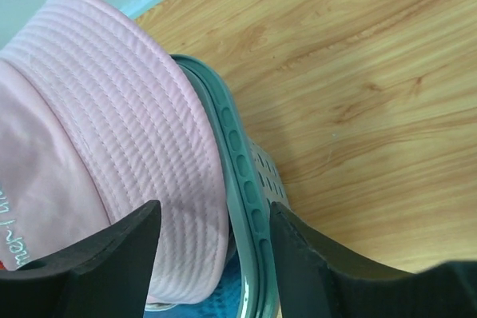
What is the lateral distance, with direction, from the gripper tips to the pink hat at (92, 126)? Use millimetres.
Probably 65 millimeters to the left.
How far do I shift left or right to line up with the basket at (254, 184)? Use millimetres.
I'd say 20 millimeters to the right.
How far ahead of the fingertips is the pink hat at (92, 126), measured along the gripper's pointing direction? Use millimetres.
About 41 millimeters, forward only.
Along the gripper's pointing direction, how far is the fingertip plane from the basket at (254, 184)? Use millimetres.
It's 16 millimeters.
